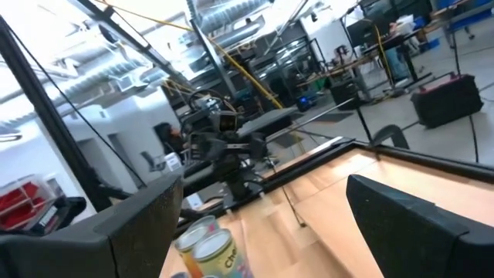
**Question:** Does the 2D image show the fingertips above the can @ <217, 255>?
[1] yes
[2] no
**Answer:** 1

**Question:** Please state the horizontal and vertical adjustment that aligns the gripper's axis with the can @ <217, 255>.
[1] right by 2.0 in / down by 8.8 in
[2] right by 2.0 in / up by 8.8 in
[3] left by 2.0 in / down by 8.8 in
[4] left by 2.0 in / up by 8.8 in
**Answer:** 3

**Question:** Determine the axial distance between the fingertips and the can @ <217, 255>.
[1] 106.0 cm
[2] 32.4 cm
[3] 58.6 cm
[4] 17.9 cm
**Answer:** 4

